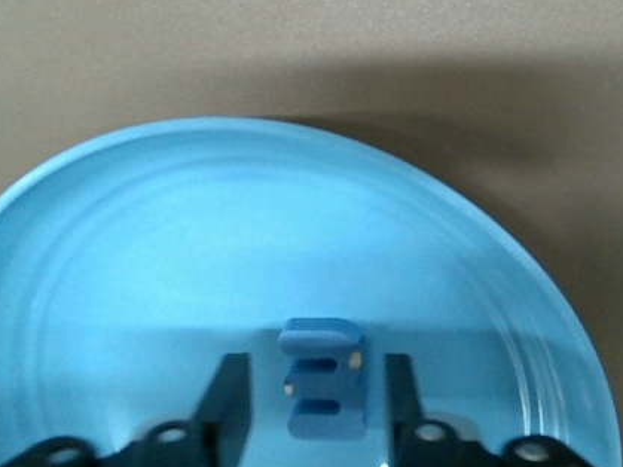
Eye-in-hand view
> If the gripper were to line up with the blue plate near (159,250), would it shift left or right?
Left, I think.
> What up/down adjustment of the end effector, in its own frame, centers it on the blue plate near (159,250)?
It's 0.038 m up.
